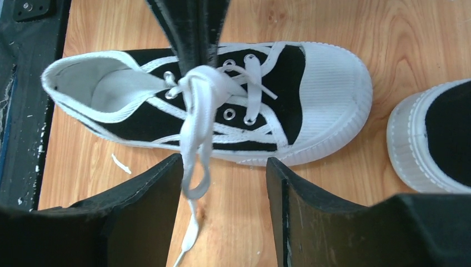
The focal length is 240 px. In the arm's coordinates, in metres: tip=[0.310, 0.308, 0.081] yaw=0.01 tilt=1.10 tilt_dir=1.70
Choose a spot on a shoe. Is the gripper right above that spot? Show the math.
Shoe: at (429, 125)
Where the gripper would land: (223, 161)
Error right in the image ≈ 0.118 m
Error up in the image ≈ 0.017 m
Image right, in the arm's axes = (cos(yaw), sin(yaw)) = (cos(0.01), sin(0.01)) = (1.000, 0.010)
Image up, in the arm's axes = (-sin(yaw), cos(yaw)) = (-0.010, 1.000)
Move = error right × image right + error up × image up = 0.118 × (1.000, 0.010) + 0.017 × (-0.010, 1.000) = (0.118, 0.018) m
Goal = tip + move = (0.310, 0.308) + (0.118, 0.018) = (0.428, 0.326) m
Length of the move = √(0.118² + 0.018²) = 0.119 m
Lined up (within 0.02 m)? 0.119 ≥ 0.02, so no
